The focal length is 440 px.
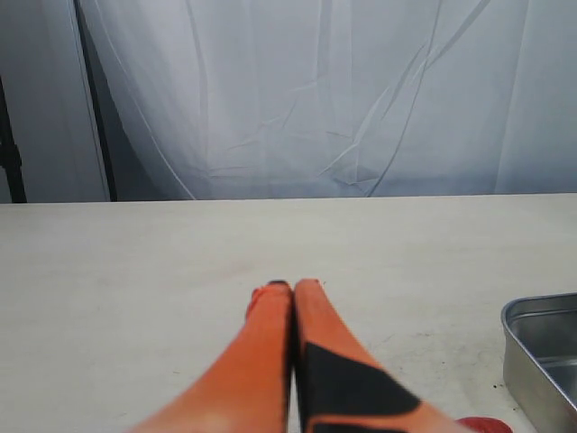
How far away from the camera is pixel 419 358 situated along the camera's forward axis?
0.39m

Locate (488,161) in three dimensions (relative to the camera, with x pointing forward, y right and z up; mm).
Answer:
(729, 327, 56)

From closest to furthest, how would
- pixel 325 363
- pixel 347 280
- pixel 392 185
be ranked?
pixel 325 363, pixel 347 280, pixel 392 185

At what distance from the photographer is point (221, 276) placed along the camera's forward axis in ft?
1.64

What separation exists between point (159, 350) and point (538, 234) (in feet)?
1.62

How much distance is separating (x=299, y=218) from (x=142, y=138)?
0.30m

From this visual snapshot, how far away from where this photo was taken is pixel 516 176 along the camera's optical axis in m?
0.74

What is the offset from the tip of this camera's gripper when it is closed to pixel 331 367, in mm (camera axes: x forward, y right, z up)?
(-44, 6, 3)

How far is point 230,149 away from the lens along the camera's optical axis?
70.8 centimetres

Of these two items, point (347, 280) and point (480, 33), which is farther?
point (480, 33)

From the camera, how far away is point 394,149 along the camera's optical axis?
719 mm

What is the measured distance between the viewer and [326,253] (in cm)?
54.6

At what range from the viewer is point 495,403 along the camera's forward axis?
1.127ft

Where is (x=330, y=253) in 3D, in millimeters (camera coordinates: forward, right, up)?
(544, 52, -71)

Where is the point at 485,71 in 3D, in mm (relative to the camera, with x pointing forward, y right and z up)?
(673, 297, 187)

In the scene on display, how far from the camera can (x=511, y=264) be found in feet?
1.71

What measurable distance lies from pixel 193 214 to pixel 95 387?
31.5cm

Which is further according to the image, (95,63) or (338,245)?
(95,63)

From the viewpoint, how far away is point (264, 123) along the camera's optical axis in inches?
27.30

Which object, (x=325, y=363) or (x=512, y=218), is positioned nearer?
(x=325, y=363)

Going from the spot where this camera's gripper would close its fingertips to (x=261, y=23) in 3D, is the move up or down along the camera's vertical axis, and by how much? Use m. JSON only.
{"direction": "up", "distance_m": 0.279}

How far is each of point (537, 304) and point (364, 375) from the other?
353 millimetres

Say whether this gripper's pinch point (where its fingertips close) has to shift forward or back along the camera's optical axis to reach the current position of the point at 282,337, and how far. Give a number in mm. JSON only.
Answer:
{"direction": "back", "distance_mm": 33}

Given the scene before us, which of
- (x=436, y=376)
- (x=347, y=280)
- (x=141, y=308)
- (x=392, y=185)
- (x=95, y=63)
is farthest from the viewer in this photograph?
(x=95, y=63)

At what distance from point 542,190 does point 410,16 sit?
0.37m

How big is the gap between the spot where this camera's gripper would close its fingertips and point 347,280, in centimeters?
38.3

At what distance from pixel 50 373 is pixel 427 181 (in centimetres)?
59.3
